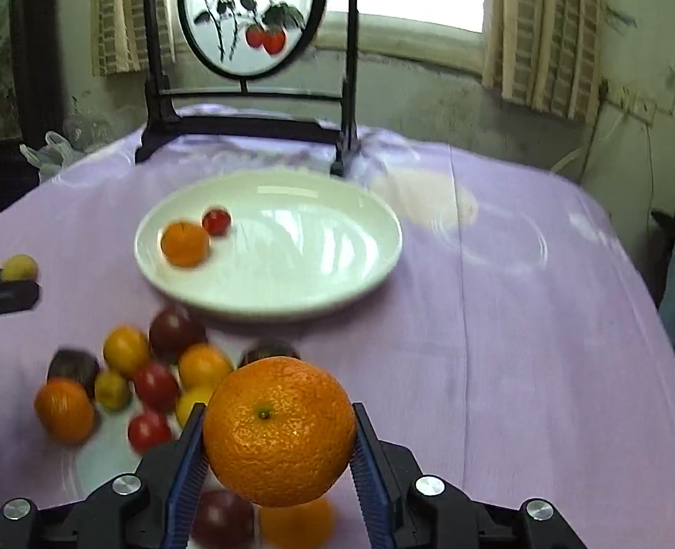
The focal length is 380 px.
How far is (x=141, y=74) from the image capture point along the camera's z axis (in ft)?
3.796

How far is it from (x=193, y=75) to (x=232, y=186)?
0.995 metres

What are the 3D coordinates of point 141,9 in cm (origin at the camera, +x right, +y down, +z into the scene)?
(-58.0, -89.0, 89.9)

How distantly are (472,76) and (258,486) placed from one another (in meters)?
1.171

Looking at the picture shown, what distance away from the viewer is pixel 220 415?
91 mm

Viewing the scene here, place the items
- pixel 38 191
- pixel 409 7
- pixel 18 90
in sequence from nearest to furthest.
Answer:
pixel 38 191
pixel 409 7
pixel 18 90

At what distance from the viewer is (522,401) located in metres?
0.253

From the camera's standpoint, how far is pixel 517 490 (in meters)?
0.196

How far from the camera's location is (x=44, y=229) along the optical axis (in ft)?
1.255

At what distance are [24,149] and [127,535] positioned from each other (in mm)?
1475

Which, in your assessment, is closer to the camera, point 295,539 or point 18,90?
point 295,539

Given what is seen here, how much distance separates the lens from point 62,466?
6.85 inches

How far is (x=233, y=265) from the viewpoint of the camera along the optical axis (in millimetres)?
345

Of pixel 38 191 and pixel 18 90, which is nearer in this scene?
pixel 38 191

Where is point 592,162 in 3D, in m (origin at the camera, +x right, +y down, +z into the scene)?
(0.799, -0.364, 0.958)

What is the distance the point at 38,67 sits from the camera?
103.6cm

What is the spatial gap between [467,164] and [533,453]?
48.2cm

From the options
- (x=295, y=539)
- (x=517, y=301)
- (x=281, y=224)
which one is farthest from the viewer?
(x=281, y=224)

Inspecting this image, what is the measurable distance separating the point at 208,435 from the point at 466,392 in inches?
8.56

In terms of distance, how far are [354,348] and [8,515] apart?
25.6cm

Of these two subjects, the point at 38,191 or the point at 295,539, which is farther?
the point at 38,191

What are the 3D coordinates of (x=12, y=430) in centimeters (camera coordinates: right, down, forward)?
(-23.2, 10.7, 18.3)

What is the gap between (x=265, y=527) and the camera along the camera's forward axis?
15.3cm
